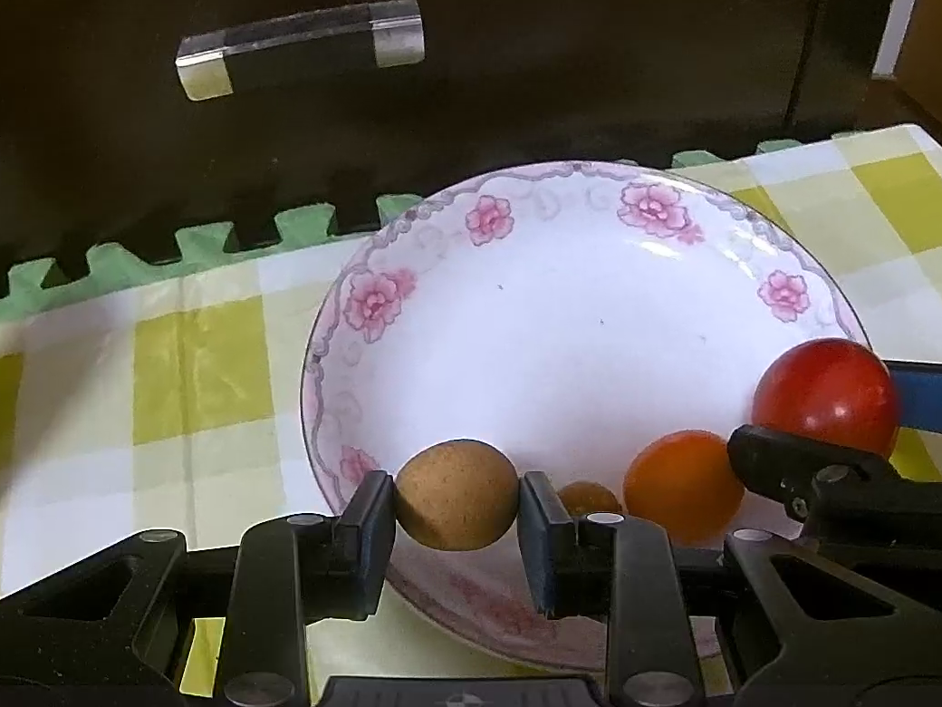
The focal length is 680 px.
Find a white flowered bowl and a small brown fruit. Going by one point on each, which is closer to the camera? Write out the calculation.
White flowered bowl: pixel (562, 315), depth ≈ 24.2 cm
Small brown fruit: pixel (456, 488), depth ≈ 14.3 cm
Comparison: 14.3 < 24.2
Closer to the camera: small brown fruit
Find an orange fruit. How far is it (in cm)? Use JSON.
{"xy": [683, 483], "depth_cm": 17.2}
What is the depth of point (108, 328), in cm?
25.3
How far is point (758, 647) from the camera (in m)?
0.074
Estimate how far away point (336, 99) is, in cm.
25.7
